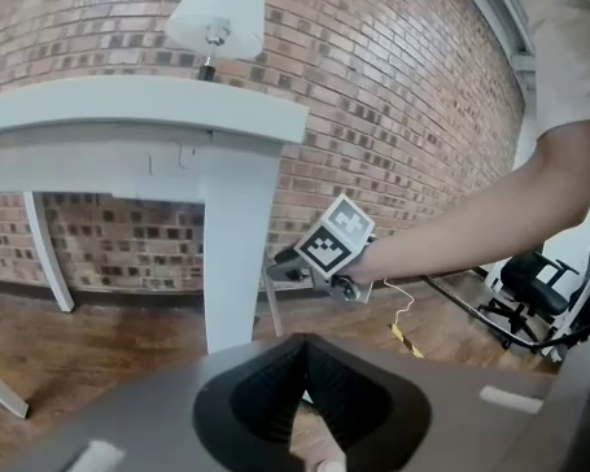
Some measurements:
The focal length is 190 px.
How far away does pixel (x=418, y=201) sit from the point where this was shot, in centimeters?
110.9cm from the camera.
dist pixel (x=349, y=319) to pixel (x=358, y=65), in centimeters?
roughly 123.9cm
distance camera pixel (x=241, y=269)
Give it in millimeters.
Pixel (x=241, y=269) sits about 172mm away.
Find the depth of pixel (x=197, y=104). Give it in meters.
It's about 0.088m away.
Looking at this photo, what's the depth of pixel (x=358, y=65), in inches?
Roughly 25.3in from the viewpoint.
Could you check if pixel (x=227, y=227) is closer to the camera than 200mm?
Yes
